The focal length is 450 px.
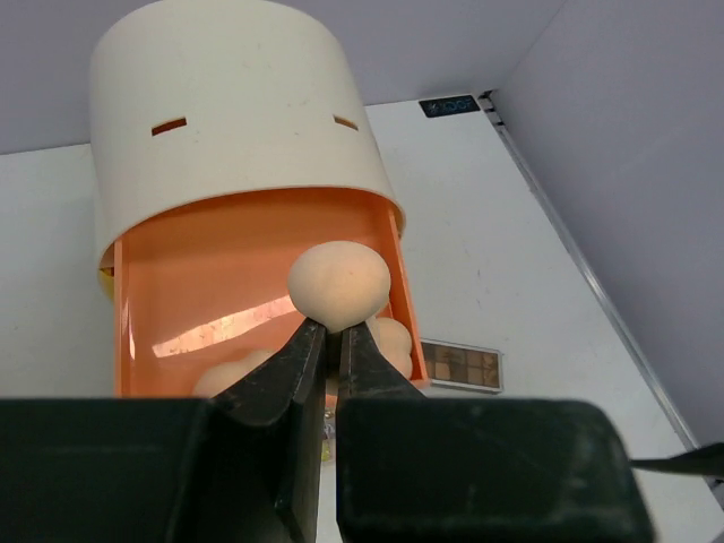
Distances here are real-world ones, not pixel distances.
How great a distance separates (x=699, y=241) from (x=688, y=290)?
0.225 feet

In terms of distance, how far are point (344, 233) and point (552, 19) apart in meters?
0.549

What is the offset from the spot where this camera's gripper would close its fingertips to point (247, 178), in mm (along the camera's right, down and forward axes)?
(-55, -73, 104)

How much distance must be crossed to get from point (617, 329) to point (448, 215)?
29.1cm

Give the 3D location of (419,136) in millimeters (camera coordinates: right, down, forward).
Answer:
(97, -207, 656)

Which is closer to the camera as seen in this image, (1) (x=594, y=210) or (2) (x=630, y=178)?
(2) (x=630, y=178)

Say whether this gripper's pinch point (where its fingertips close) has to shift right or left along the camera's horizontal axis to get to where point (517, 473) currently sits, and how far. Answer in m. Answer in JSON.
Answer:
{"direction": "right", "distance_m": 0.017}

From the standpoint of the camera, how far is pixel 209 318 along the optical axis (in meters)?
0.293

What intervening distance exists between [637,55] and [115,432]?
71.6cm

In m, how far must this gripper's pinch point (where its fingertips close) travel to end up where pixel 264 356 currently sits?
0.140

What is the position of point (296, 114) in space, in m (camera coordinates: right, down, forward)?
(-0.036, -0.103, 0.284)

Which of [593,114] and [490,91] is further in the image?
[490,91]

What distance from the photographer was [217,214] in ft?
1.036

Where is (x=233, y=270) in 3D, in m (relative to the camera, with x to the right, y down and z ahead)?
(-0.083, -0.003, 0.308)

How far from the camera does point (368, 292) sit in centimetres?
13.3

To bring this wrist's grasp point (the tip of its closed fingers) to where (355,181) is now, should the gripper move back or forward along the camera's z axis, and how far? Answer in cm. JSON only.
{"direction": "forward", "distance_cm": 13.4}

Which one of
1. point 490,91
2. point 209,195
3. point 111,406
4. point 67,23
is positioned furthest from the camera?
point 490,91

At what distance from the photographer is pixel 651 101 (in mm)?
562

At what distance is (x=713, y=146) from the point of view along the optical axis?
51.9cm

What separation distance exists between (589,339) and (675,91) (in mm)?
327

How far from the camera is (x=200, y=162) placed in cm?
25.4

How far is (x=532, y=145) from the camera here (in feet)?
2.417

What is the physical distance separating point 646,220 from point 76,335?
0.708 meters

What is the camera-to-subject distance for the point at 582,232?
0.695 metres

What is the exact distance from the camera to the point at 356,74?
588mm

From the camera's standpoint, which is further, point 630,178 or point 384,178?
point 630,178

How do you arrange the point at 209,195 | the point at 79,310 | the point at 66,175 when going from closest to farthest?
the point at 209,195
the point at 79,310
the point at 66,175
